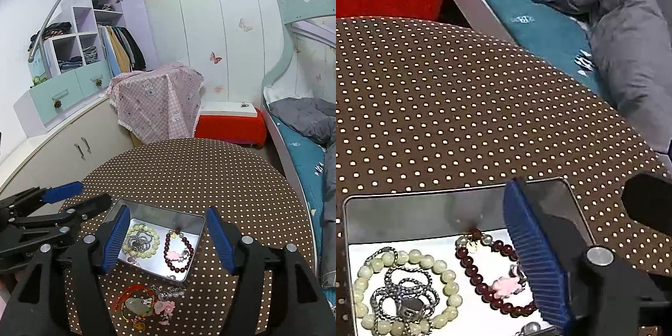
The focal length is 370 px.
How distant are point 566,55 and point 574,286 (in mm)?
1052

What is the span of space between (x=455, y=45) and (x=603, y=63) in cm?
67.3

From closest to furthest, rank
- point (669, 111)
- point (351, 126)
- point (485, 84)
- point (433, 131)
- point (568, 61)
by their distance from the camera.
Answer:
point (351, 126) < point (433, 131) < point (485, 84) < point (669, 111) < point (568, 61)

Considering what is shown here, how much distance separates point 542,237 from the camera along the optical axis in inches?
3.77

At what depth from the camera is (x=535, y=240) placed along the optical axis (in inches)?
3.88

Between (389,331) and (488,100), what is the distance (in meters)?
0.25

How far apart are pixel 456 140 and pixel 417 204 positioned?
12.7 cm

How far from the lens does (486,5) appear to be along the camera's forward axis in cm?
117.5

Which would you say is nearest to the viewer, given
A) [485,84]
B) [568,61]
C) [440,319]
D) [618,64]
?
[440,319]

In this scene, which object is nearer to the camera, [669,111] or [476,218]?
[476,218]

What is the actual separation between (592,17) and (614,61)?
0.40 m

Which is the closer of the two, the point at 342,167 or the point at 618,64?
the point at 342,167

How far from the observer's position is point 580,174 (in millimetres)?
354

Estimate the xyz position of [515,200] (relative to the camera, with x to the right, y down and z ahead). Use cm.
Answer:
(0.4, 1.0, 11.4)

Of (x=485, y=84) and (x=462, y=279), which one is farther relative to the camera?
(x=485, y=84)

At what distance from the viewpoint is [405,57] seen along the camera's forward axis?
37.5 centimetres

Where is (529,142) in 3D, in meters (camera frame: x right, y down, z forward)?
(0.024, -0.025, 0.358)

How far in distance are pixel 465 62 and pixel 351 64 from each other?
12.7 cm

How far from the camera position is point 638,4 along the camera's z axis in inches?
38.19

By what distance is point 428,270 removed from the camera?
0.24 metres

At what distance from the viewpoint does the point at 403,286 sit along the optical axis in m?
0.23

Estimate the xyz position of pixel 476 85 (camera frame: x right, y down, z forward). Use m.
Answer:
(-0.028, -0.086, 0.381)

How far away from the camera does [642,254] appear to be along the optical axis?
31.7 centimetres
